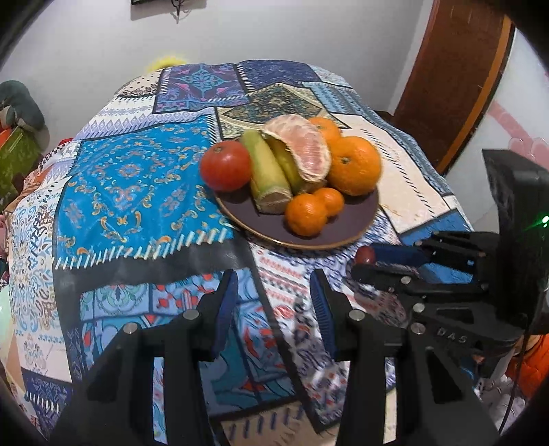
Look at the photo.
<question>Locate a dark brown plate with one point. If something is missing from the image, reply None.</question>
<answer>(x=308, y=244)</answer>
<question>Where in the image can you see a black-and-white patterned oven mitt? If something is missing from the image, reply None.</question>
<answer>None</answer>
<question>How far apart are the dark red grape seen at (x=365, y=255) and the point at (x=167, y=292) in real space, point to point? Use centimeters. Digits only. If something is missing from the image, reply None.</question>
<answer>16.8</answer>
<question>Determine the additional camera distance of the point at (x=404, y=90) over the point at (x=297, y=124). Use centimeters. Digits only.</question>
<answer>129.7</answer>
